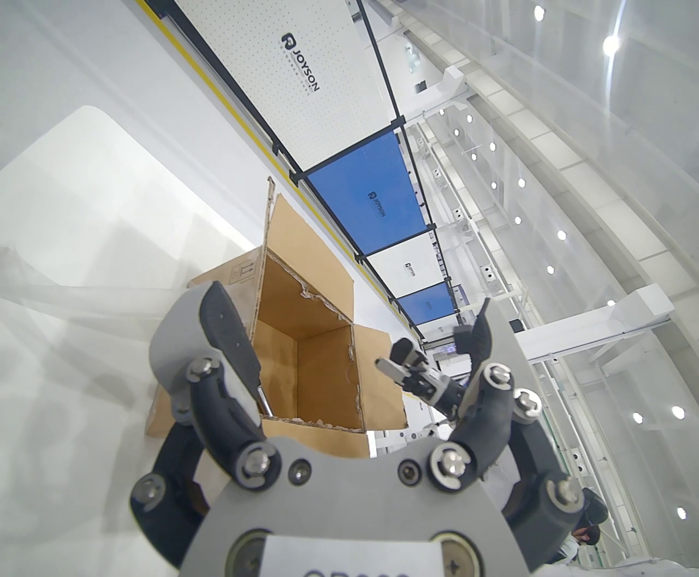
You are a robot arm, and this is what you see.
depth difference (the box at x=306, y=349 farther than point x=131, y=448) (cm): 34
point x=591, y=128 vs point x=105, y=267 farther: point x=591, y=128
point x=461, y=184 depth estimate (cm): 710
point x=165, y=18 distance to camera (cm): 161
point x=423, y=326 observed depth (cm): 549
